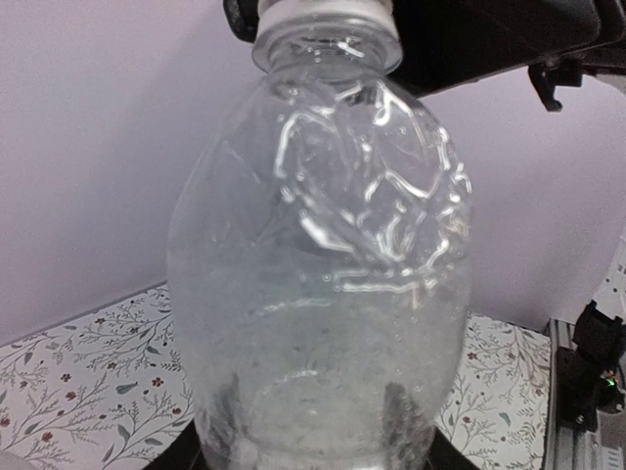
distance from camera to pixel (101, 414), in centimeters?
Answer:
It's about 31.2 cm away.
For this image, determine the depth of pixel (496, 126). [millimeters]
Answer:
Its depth is about 547 mm.
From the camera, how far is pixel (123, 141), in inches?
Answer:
Looks like 20.6 in.
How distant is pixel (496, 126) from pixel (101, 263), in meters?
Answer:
roughly 0.788 m
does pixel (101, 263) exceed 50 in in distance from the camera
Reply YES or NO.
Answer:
NO
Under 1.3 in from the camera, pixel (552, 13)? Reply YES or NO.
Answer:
NO
